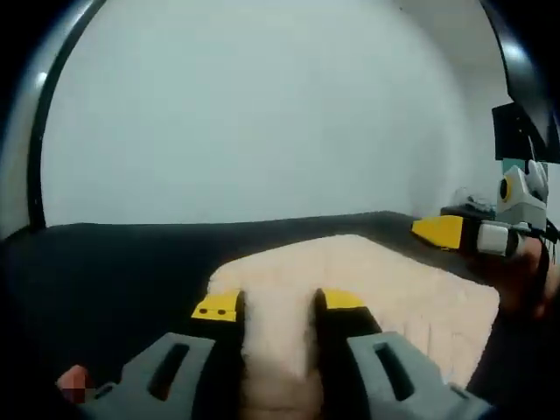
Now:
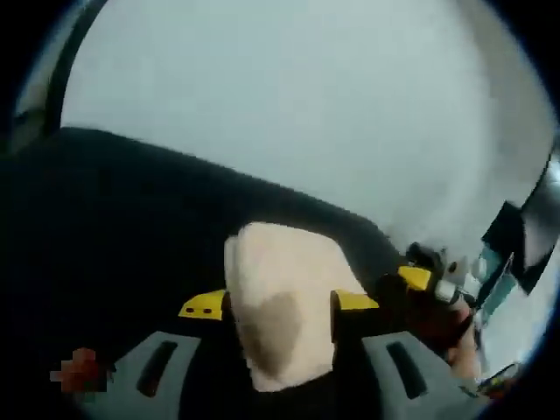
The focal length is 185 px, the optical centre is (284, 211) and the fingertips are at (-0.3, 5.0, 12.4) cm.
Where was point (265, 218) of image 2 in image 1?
[255, 250]
